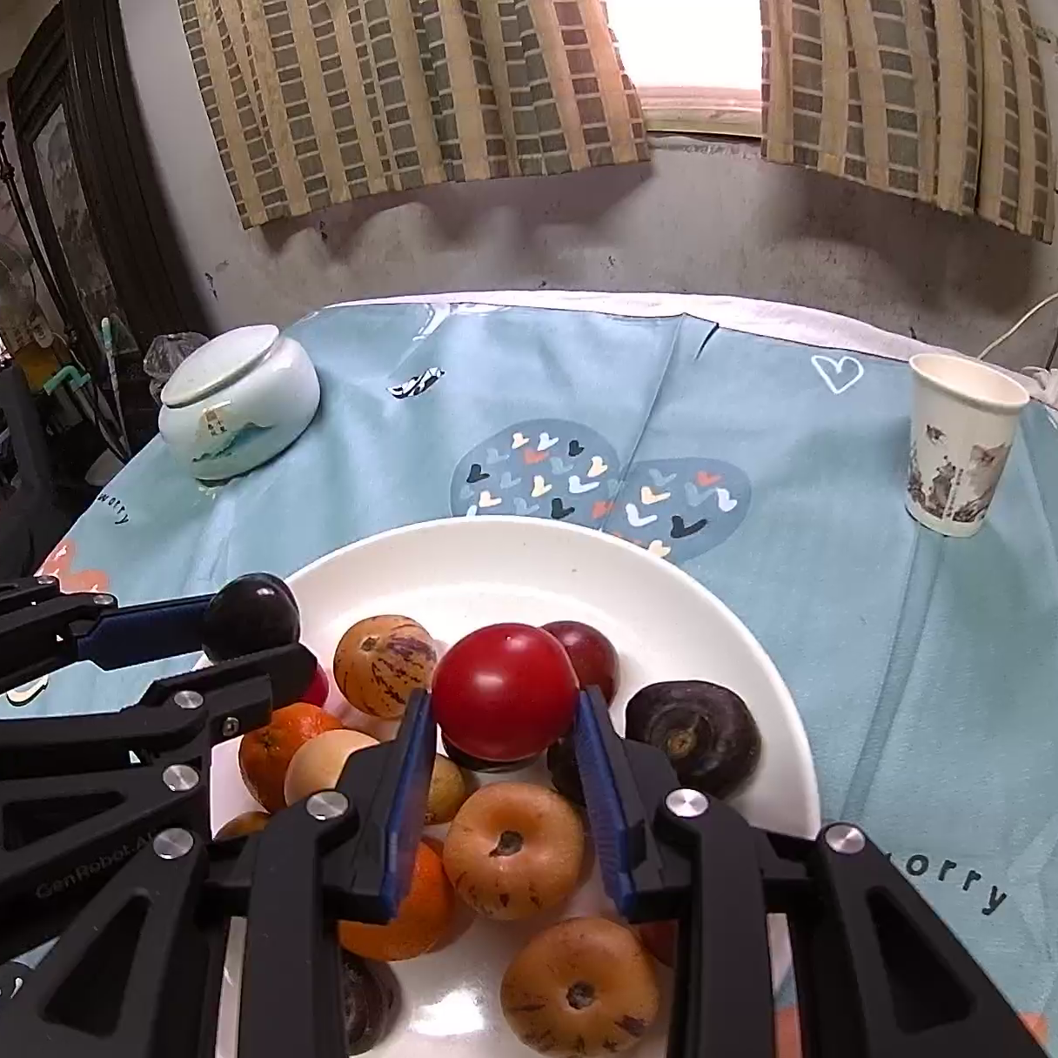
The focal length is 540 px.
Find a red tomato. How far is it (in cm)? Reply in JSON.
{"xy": [506, 691], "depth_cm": 10.8}
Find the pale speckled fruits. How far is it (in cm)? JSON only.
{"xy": [516, 849], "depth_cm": 14.4}
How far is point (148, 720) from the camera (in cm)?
8.8
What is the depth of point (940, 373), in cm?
18.9
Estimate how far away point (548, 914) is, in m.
0.151
